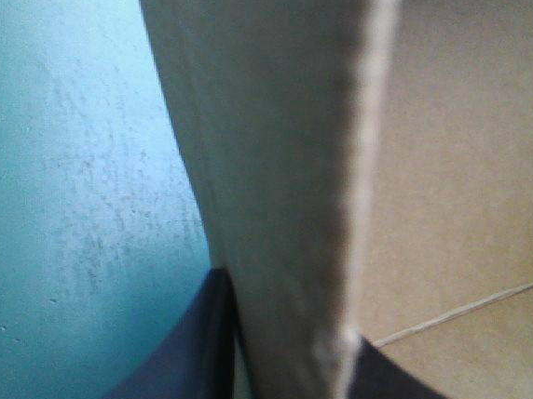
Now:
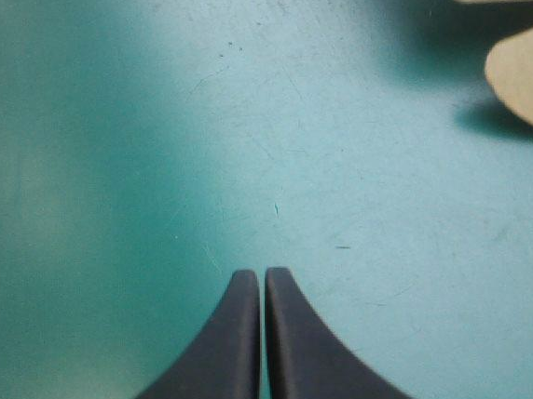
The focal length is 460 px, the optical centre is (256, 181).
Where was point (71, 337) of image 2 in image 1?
out of view
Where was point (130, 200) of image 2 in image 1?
out of view
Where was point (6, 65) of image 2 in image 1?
out of view
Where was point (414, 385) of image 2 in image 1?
out of view
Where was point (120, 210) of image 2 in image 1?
out of view
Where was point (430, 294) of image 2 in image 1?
out of view
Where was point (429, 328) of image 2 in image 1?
out of view
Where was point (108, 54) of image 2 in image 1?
out of view
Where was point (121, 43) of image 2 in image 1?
out of view
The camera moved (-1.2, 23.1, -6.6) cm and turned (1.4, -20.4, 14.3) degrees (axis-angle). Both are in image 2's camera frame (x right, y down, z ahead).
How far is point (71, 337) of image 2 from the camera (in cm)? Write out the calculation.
In image 1: out of view, so can't triangulate
Depth by eye ≈ 28.4 cm
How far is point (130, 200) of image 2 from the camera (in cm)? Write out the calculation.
In image 1: out of view, so can't triangulate
Depth by eye ≈ 31.8 cm
